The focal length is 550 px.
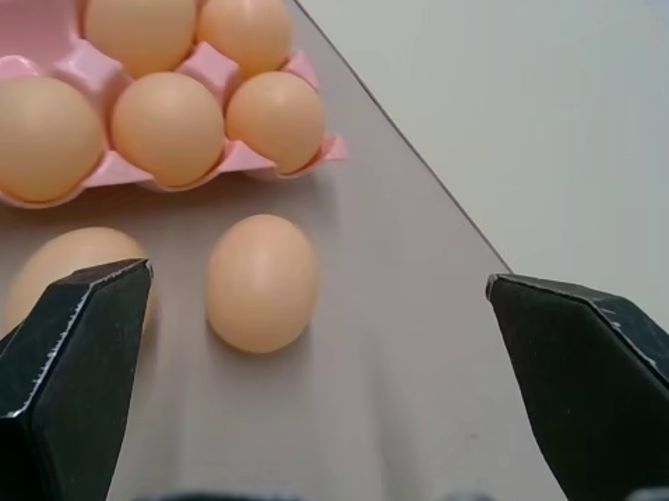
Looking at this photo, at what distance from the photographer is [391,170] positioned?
0.888 feet

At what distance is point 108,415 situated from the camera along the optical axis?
2.89 inches

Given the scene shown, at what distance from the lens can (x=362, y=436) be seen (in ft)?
0.619

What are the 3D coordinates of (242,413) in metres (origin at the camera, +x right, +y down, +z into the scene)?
(-0.030, 0.053, 0.175)

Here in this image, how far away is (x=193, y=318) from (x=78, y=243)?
49 mm

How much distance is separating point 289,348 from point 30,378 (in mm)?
140

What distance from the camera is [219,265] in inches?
7.00

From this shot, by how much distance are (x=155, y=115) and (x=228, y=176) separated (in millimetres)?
53

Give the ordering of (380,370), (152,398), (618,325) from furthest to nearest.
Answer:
(380,370)
(152,398)
(618,325)

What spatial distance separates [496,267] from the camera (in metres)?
0.265

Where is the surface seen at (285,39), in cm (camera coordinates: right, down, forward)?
(-2.1, -8.8, 22.8)

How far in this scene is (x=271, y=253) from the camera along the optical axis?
6.99 inches

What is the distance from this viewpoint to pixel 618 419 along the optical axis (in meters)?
0.071

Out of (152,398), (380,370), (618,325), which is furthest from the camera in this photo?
(380,370)

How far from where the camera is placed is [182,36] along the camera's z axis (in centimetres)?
20.6

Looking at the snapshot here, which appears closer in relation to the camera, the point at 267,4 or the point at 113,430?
the point at 113,430

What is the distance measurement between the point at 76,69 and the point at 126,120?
0.088ft

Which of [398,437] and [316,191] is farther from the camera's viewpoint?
[316,191]

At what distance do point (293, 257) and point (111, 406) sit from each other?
0.108 metres

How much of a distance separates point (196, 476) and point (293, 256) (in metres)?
0.074

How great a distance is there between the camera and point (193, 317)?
18.7 centimetres

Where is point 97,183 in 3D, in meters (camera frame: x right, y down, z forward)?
(-0.074, -0.021, 0.166)

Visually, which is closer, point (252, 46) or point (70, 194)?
point (70, 194)
